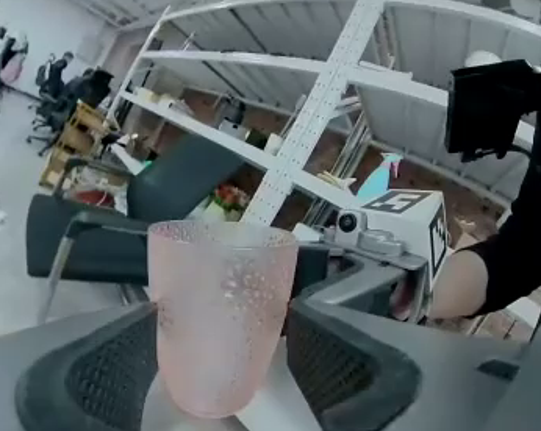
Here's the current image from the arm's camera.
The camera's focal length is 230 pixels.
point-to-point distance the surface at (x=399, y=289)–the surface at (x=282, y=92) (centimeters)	140.5
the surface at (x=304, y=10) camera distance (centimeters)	104.7
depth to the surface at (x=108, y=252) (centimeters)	72.8
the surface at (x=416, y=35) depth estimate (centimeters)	87.3
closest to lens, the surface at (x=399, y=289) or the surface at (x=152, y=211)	surface at (x=399, y=289)
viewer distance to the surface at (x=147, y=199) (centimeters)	91.8
